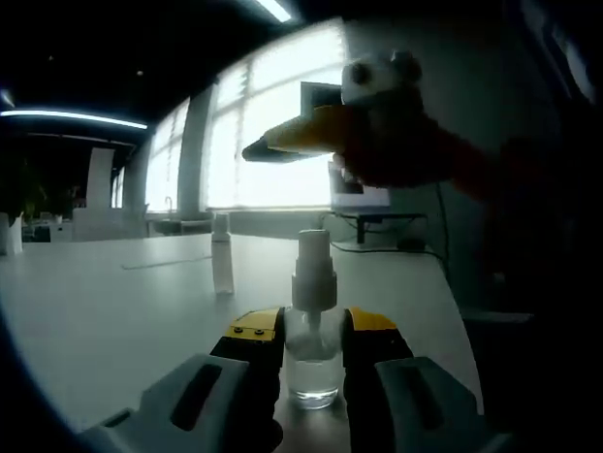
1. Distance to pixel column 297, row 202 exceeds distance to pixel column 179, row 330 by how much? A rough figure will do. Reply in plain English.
by 1.3 m
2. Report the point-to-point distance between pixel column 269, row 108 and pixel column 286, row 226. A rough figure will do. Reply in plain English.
Best guess: 1.0 m.
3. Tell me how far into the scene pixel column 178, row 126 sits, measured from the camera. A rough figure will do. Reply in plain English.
Roughly 2.4 m.
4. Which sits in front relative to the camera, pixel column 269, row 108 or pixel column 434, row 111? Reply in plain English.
The nearer one is pixel column 434, row 111.
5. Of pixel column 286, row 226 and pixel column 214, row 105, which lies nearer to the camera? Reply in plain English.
Pixel column 286, row 226 sits closer.
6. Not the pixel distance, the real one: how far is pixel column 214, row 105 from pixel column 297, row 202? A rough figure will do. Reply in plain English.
It comes to 1.7 m.
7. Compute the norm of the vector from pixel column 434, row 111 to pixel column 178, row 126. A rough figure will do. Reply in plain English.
Around 3.1 m.
